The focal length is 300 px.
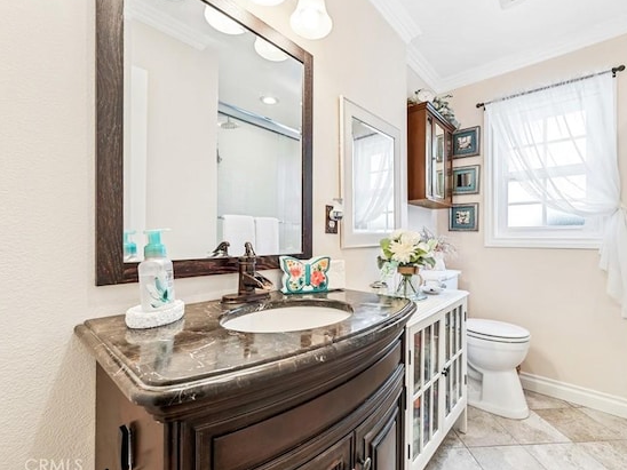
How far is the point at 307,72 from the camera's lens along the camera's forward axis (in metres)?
1.29

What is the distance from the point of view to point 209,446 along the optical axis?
0.46 metres

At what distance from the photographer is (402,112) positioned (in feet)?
6.57

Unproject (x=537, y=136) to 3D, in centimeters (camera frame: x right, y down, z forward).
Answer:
(176, -77, 223)

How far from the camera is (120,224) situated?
0.79 meters

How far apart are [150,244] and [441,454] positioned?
1.80 m

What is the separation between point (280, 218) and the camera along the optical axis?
1203 millimetres

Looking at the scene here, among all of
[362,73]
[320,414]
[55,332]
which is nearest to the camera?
[320,414]

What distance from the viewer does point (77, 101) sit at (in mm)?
738

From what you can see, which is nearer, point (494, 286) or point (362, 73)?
point (362, 73)

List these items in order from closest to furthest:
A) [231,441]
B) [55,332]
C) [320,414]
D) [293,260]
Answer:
[231,441] < [320,414] < [55,332] < [293,260]

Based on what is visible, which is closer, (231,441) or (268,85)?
(231,441)

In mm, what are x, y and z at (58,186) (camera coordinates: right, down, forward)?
(-584, -111, 717)

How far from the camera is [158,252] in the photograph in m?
0.74

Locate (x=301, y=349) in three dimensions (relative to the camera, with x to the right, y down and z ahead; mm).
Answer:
(-20, 208, 544)

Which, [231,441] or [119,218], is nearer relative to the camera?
[231,441]

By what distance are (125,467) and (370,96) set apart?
1.80 metres

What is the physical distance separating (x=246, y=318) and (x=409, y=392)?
2.49 ft

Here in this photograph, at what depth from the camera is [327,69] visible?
1.41 meters

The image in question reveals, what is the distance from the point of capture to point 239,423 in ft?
1.59

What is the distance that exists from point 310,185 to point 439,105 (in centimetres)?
167

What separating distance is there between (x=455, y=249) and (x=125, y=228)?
8.57ft

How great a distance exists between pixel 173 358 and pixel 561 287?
2662mm
